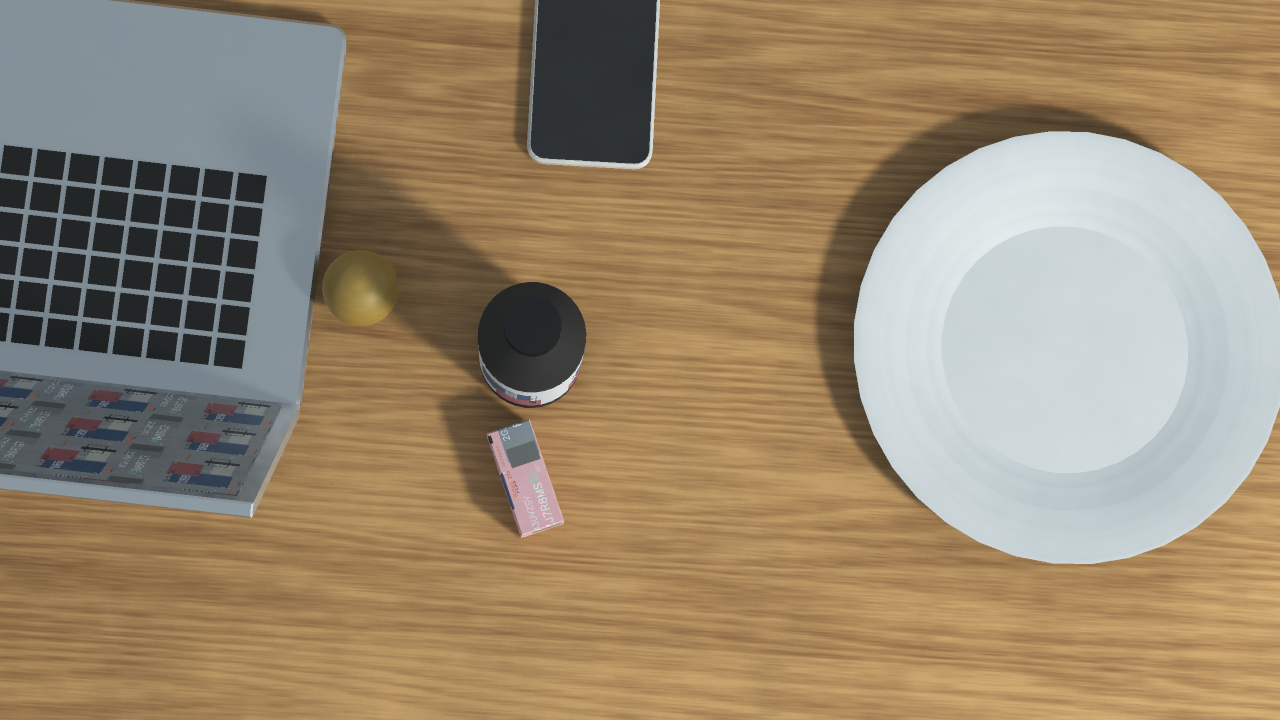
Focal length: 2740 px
Are the camera and the ball at (360, 288) separated by more than 0.7 m?
yes

Depth reading at the box at (525, 478)?
approximately 1.53 m

Length of the straight line joining the plate at (1069, 347) and the ball at (360, 288)?
approximately 0.41 m

how far apart pixel (1008, 435) and the bottle at (531, 344)
approximately 0.31 m

Tell me the distance between pixel (965, 518) and the box at (525, 478).
approximately 0.25 m

The plate at (1069, 347) is how far from the camera?
approximately 1.57 m

How far is the bottle at (531, 344) from me, looking through this camera?
approximately 1.42 m

